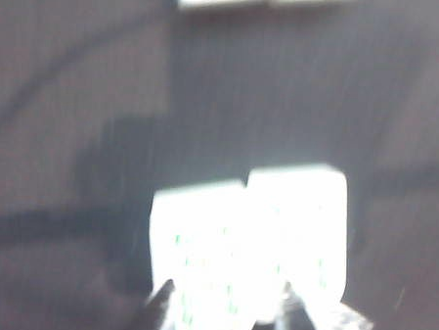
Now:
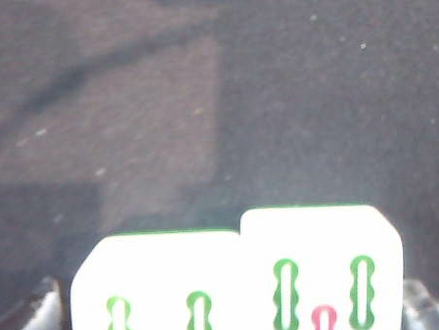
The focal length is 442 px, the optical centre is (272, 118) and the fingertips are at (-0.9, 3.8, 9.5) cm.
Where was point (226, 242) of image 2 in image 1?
[239, 194]
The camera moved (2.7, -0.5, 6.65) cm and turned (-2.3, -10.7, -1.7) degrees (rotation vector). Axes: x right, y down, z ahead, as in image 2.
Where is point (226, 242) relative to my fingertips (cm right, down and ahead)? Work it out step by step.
Match in image 1: (239, 194)
Lens distortion: small
Without the rotation = (239, 194) rotated by (2.3, 10.7, 1.7) degrees = (320, 176)
Parallax in x = 320 − 226 = 94 px
Pixels from centre = 320 − 272 = 48 px
Depth = (focal length × move right − pixels from centre × move ahead) / parallax = (442 × 2.7 − 48 × 6.65) / 94 = (1193.4 − 319.2) / 94 = 874.2 / 94 = 9.3 cm
Right of the camera = (x − centre x) × depth / focal length = (226 − 272) × 9.3 / 442 = -1.0 cm
Down from the camera = (y − centre y) × depth / focal length = (242 − 118) × 9.3 / 442 = 2.6 cm
Offset = (right, down, depth) − fingertips = (-1.0, 2.6, 9.3) − (-0.9, 3.8, 9.5) = (-0.1, -1.2, -0.2) cm
Between the fingers? maybe
